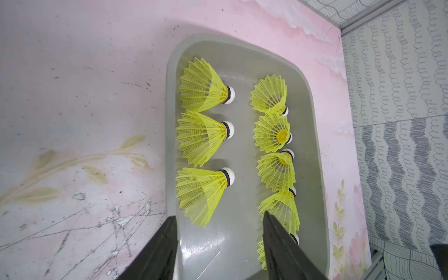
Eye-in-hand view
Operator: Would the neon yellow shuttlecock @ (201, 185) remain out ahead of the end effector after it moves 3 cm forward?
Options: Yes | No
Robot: Yes
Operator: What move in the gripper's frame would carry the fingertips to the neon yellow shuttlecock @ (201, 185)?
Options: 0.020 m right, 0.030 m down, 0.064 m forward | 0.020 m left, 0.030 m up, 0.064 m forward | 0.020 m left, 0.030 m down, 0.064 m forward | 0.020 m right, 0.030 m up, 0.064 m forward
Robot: 0.020 m left, 0.030 m down, 0.064 m forward
